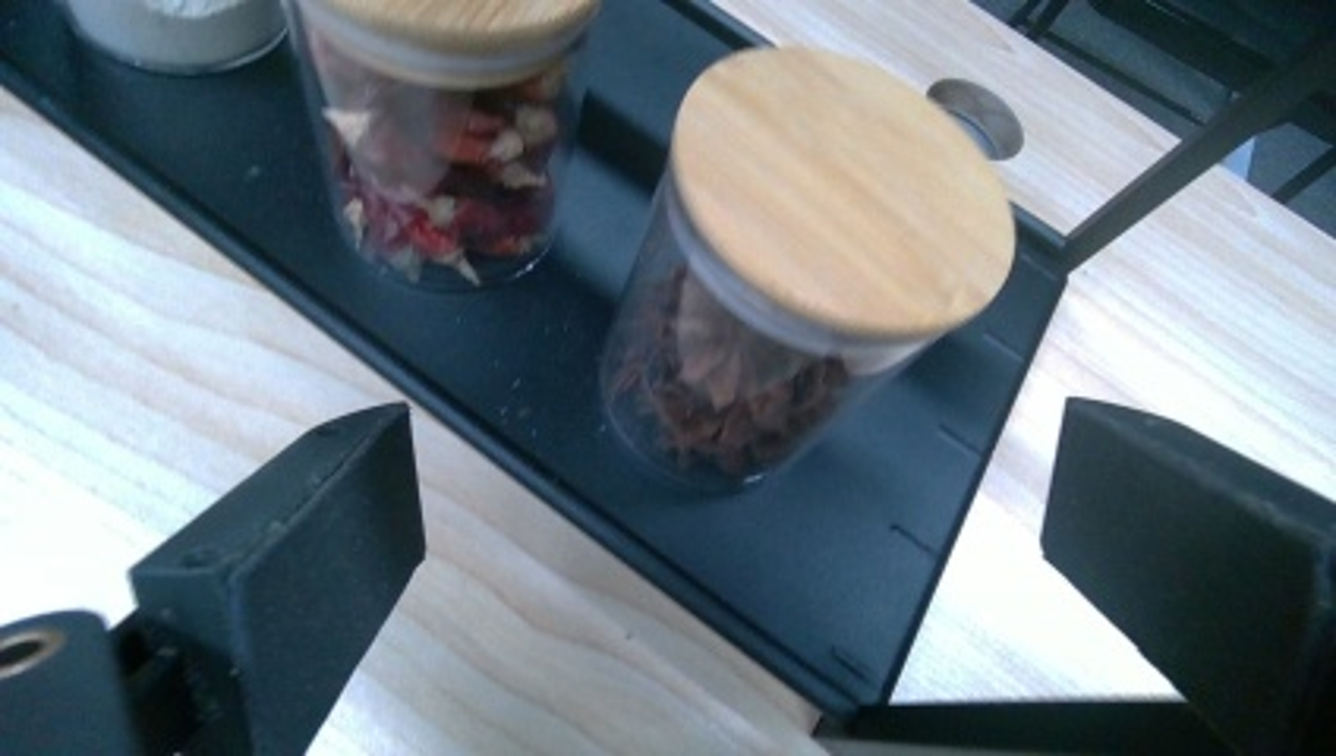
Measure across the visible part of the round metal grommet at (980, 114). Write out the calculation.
True span ≈ 4.6 cm
Edge pixels: (946, 80), (1015, 149)
Apparent span = √((1015 − 946)² + (149 − 80)²) = 98 px
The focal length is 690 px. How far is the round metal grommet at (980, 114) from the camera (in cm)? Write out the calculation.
Distance = focal length × true span / apparent span = 690 × 4.6 / 98 = 32.4 cm
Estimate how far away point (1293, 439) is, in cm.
27.1
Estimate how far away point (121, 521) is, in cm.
15.9
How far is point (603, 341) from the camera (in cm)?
19.8
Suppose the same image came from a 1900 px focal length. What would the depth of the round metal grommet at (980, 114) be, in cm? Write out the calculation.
Distance = focal length × true span / apparent span = 1900 × 4.6 / 98 = 89.2 cm
